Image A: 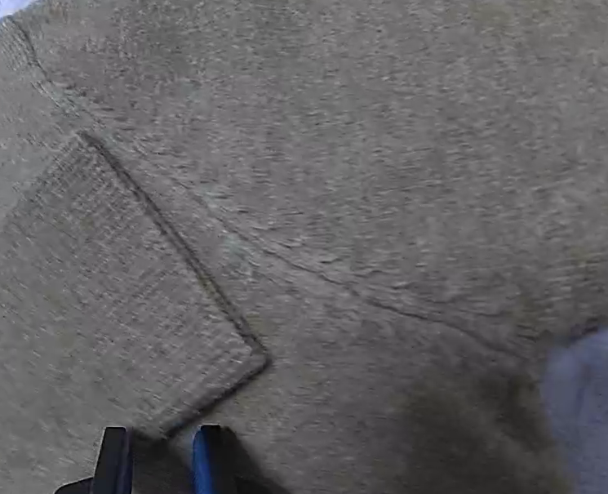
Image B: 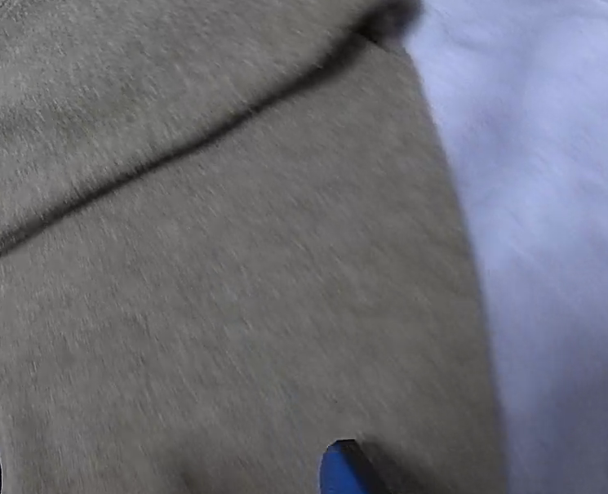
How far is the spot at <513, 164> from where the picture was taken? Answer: 5.2 in
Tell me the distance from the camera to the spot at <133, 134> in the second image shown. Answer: 7.1 in
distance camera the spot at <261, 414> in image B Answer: 5.7 in
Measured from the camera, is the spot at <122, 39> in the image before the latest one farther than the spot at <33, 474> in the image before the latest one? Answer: yes
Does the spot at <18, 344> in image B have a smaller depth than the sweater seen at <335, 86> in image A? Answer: no
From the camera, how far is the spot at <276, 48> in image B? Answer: 6.3 in
